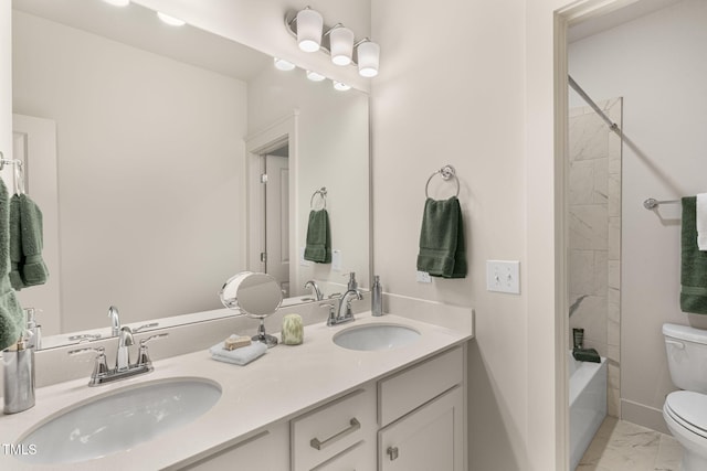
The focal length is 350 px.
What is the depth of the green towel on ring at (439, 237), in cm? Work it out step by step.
Edge pixels: (452, 196), (451, 278)
True size: about 34.3 cm
Apparent size = sqrt((452 - 451)^2 + (278 - 196)^2) = 82 px
Depth = focal length * true size / apparent size = 350 * 34.3 / 82 = 146.4 cm
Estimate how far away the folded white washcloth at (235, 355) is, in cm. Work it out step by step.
Edge pixels: (209, 353), (267, 351)
True size: about 18.9 cm
Apparent size = sqrt((267 - 209)^2 + (353 - 351)^2) = 58 px
Depth = focal length * true size / apparent size = 350 * 18.9 / 58 = 114.1 cm
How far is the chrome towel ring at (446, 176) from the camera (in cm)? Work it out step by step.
Edge pixels: (424, 186), (460, 186)
True size: about 15.2 cm
Apparent size = 460 - 424 = 36 px
Depth = focal length * true size / apparent size = 350 * 15.2 / 36 = 147.8 cm
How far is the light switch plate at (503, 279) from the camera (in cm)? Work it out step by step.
Edge pixels: (503, 260), (503, 293)
True size: about 12.7 cm
Apparent size = 293 - 260 = 33 px
Depth = focal length * true size / apparent size = 350 * 12.7 / 33 = 134.7 cm
